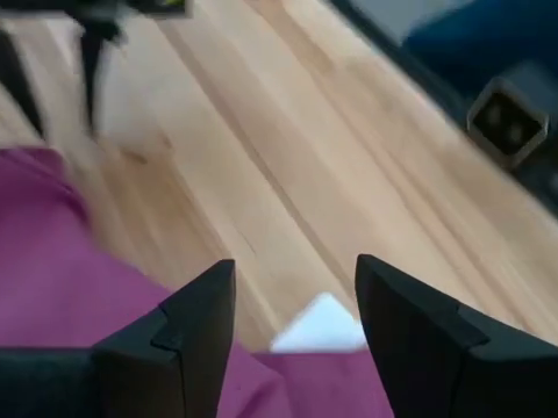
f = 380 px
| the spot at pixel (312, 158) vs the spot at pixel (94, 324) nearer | the spot at pixel (94, 324) |
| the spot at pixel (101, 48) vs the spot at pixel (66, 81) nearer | the spot at pixel (101, 48) |
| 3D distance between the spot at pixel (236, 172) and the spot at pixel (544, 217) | 212 mm |
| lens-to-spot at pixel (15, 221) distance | 246 mm |
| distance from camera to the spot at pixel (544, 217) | 256 mm |
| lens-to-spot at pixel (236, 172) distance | 278 mm |
